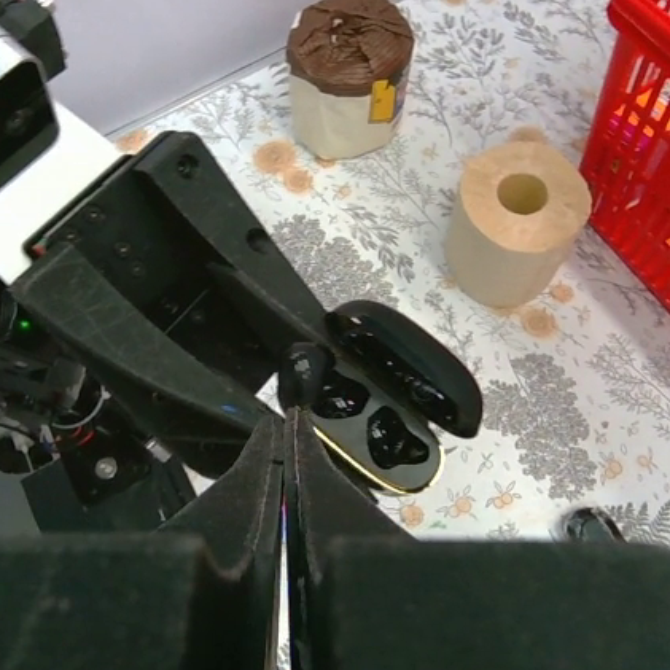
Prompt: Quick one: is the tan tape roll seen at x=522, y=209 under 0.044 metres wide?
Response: No.

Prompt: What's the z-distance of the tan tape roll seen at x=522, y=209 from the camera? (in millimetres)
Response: 527 millimetres.

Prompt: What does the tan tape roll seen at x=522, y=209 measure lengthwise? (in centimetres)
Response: 14.1 centimetres.

